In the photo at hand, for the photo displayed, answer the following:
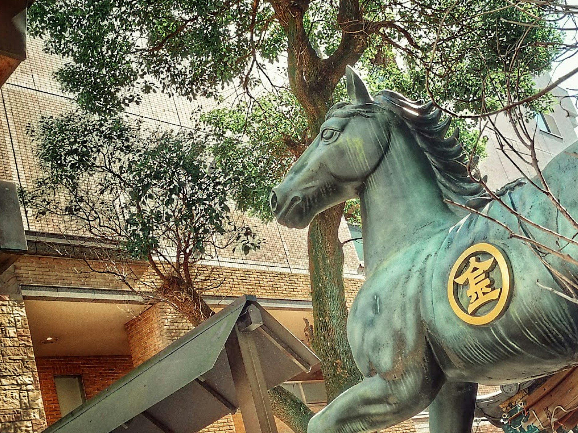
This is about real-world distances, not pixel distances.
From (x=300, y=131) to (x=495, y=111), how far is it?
9.19 m

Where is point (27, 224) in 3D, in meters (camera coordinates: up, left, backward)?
(-0.14, 3.97, -13.26)

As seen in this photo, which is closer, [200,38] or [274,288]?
[200,38]

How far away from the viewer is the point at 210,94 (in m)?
11.5

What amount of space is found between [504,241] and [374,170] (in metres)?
0.82

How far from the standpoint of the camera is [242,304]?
572 cm

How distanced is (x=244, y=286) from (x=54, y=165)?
5.33 meters

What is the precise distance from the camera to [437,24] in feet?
27.0

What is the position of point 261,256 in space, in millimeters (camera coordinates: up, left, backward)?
(-782, 525, -16357)

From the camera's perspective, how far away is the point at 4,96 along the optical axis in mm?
14357

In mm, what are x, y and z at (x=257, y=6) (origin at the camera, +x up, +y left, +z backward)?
(2527, 361, -10271)

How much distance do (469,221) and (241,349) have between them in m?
2.90

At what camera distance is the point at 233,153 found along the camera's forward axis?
1090cm

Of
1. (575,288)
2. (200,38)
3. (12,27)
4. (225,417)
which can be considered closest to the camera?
(575,288)

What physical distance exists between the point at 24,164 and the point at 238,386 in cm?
909

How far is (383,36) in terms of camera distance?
10488mm

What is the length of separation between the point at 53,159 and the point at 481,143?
221 inches

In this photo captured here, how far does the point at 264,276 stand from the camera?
16141 millimetres

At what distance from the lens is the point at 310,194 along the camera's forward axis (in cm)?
370

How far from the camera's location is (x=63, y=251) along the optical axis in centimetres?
1325

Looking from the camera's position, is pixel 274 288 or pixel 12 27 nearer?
pixel 12 27

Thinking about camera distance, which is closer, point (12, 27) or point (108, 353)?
point (12, 27)

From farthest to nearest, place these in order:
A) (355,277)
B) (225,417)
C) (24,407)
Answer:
(355,277) → (225,417) → (24,407)
